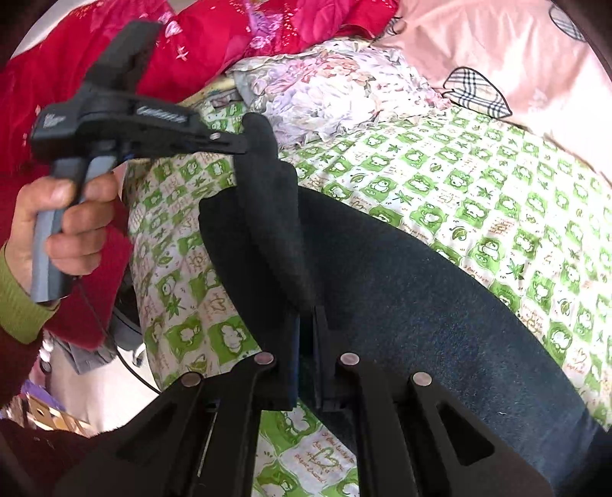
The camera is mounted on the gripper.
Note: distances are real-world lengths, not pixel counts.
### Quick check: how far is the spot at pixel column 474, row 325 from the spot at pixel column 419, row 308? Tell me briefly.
I'd say 4.7 cm.

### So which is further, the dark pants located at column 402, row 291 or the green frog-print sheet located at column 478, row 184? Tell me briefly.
The green frog-print sheet, I'd say.

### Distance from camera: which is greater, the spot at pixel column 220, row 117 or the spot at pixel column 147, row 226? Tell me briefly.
The spot at pixel column 220, row 117 lies farther out.

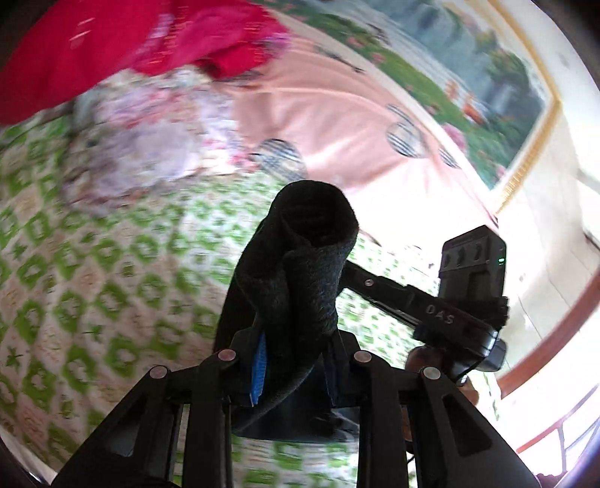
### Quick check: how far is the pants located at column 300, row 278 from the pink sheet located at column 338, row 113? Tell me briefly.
I'd say 57.9 cm.

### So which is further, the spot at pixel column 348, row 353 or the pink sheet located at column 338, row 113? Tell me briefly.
The pink sheet located at column 338, row 113, I'd say.

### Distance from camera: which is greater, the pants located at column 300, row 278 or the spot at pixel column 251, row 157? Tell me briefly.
The spot at pixel column 251, row 157 lies farther out.

